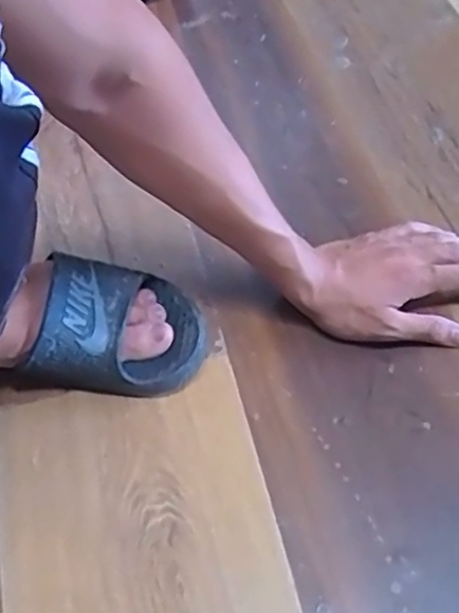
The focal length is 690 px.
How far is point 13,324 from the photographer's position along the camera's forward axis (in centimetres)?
53.5

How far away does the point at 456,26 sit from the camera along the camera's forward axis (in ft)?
2.823

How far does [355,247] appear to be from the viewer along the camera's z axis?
0.614 meters

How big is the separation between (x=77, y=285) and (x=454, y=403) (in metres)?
0.321

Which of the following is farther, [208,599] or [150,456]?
[150,456]

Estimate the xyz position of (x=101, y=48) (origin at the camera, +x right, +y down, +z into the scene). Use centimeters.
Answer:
(-6.9, -13.9, 36.2)

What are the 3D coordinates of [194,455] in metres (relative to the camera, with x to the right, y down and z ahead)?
(-0.028, 0.115, 0.555)

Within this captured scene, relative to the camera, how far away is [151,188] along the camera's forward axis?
49.9 centimetres

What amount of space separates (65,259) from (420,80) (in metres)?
0.471

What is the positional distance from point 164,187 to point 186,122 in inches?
2.48

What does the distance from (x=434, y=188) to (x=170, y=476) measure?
1.274 feet

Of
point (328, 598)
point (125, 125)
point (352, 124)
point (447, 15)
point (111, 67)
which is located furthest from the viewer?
point (447, 15)

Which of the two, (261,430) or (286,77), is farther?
(286,77)

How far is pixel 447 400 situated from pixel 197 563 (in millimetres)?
236

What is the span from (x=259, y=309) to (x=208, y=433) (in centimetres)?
12.4

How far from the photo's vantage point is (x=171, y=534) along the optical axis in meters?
0.525

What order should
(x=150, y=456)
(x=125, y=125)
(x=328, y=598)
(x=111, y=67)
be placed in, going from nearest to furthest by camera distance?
(x=111, y=67) < (x=125, y=125) < (x=328, y=598) < (x=150, y=456)

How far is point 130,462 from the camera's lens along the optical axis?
1.815ft

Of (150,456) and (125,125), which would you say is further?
(150,456)

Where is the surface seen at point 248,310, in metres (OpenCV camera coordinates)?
(0.017, 0.003, 0.627)

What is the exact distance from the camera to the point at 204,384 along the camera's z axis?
590 millimetres

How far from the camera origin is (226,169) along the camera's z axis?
0.486 m

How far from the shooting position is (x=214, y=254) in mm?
663
